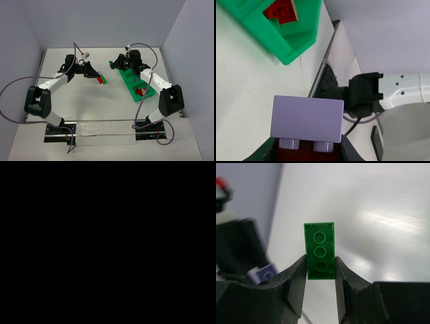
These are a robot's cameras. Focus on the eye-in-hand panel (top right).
Query: The lilac plate at pixel 306,119 closer than 20 cm to the lens?
(A) Yes
(B) No
Result: A
Query: In this photo, does the spot at 354,133 lie less than 40 cm from the point the shot was taken from?
(A) No
(B) Yes
Result: A
Query: Guess how far the spot at 428,117 is from the lens.
(A) 194.1 cm
(B) 114.0 cm
(C) 330.5 cm
(D) 66.9 cm
Result: B
